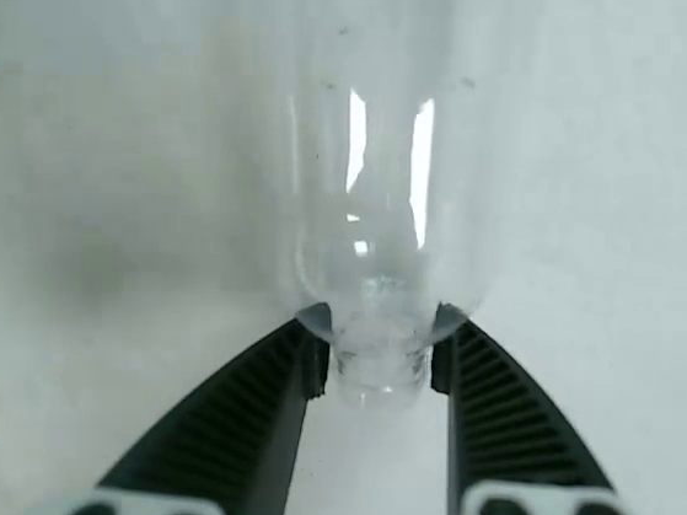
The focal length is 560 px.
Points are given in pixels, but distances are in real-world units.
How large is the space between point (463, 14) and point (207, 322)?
3.61 inches

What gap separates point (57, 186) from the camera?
0.12 m

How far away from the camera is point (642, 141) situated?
12.5cm

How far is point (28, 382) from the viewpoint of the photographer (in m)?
0.14

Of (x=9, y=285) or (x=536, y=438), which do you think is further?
(x=9, y=285)

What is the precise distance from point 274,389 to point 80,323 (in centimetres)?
5.7

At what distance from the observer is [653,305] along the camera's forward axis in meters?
0.14

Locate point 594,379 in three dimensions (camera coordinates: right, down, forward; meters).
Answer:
(0.067, 0.033, 0.149)

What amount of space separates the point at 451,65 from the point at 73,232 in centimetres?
9.2

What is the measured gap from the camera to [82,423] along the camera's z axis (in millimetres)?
144

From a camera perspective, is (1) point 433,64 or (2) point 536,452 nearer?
(2) point 536,452

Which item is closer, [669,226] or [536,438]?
[536,438]

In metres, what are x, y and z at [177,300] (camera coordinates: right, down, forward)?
(-0.040, 0.010, 0.135)

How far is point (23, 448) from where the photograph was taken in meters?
0.14

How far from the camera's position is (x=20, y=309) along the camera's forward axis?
133mm

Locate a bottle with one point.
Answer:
[376, 223]

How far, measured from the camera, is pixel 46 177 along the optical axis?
0.12 metres

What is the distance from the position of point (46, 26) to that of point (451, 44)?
0.08 meters
